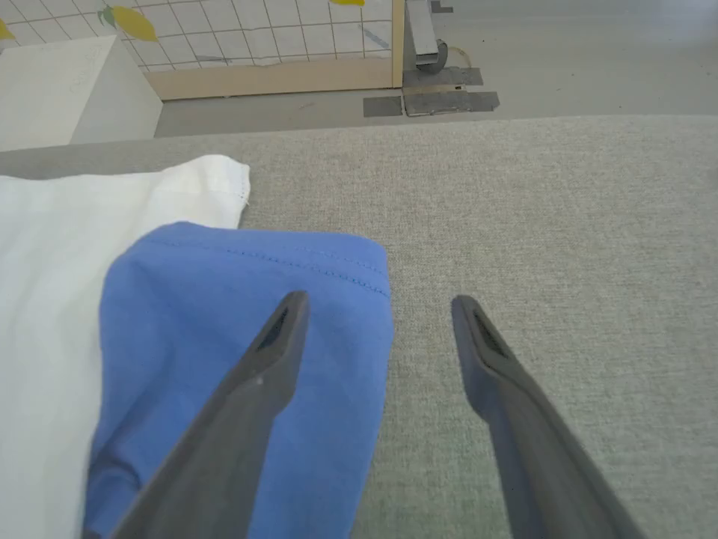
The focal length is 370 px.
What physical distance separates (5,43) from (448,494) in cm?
93.1

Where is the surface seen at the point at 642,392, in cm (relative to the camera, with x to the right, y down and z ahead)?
(9.7, 4.2, 12.3)

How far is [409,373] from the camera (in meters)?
0.131

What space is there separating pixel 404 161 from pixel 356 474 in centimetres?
14.0

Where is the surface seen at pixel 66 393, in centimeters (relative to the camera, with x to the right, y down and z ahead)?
(-10.8, 4.6, 13.4)

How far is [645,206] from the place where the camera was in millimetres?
160

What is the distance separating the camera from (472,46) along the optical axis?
2.415 feet

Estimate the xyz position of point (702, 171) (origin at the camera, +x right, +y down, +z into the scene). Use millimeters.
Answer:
(167, -48, 170)

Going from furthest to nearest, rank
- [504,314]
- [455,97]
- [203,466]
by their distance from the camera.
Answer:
[455,97] > [504,314] > [203,466]

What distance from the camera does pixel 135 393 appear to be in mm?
115

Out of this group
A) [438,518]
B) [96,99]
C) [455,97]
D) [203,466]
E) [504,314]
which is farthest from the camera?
[455,97]

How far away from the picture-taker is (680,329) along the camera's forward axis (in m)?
0.132

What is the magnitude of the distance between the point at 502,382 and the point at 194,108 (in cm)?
81.8

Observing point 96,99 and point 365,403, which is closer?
point 365,403

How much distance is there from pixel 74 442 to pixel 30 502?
0.071 ft

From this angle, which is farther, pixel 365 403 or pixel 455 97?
pixel 455 97

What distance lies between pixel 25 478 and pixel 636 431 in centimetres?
20.6

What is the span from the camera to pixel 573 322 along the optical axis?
0.136 metres

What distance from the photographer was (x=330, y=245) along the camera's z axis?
0.137 meters

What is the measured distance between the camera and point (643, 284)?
141 millimetres

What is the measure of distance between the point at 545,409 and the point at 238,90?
2.582ft

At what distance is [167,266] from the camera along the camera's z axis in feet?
0.409

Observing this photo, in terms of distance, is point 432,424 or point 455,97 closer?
point 432,424
